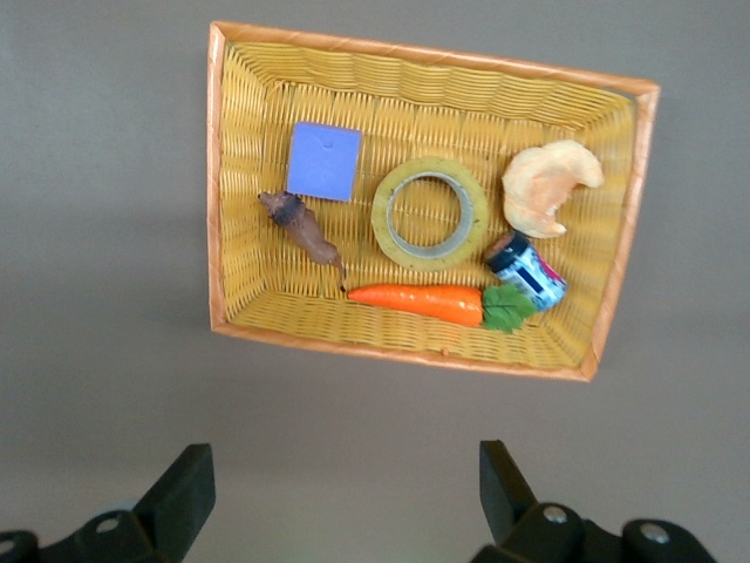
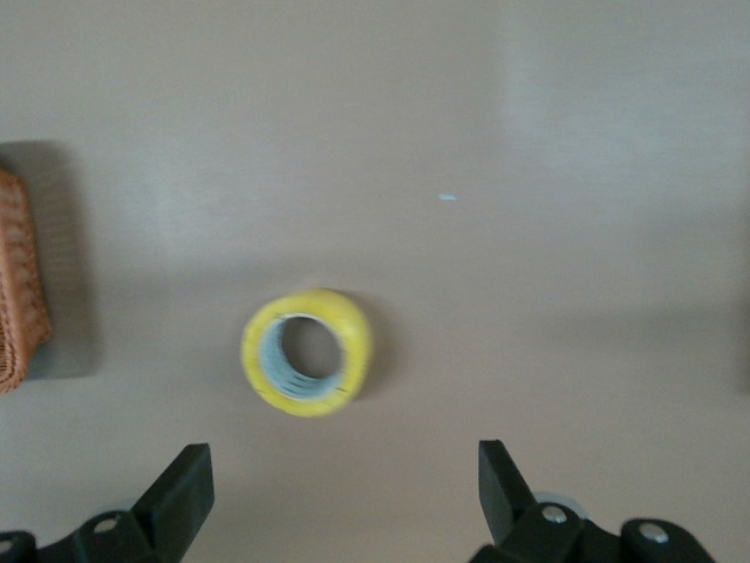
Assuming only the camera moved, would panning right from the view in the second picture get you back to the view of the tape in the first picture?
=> no
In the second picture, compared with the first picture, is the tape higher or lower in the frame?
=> lower
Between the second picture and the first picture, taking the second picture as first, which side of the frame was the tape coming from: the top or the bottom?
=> the bottom
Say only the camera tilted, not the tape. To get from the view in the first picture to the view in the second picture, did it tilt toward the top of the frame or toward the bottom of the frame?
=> toward the top of the frame
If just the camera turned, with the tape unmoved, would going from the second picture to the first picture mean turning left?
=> yes
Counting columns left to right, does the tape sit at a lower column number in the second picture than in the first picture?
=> yes
